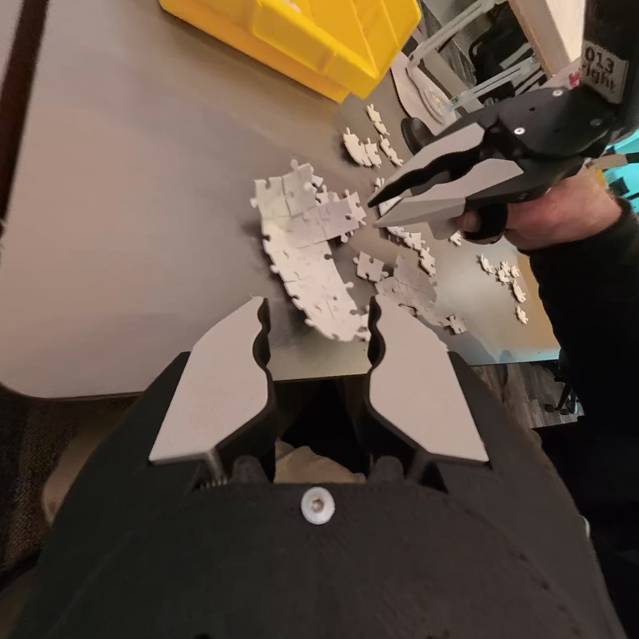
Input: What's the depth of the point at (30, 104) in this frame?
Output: 0.141 m
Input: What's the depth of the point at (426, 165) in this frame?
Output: 0.217 m
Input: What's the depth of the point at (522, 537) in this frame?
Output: 0.048 m
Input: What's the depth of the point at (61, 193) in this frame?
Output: 0.138 m
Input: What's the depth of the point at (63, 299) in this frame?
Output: 0.127 m
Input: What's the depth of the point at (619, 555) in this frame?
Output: 0.200 m
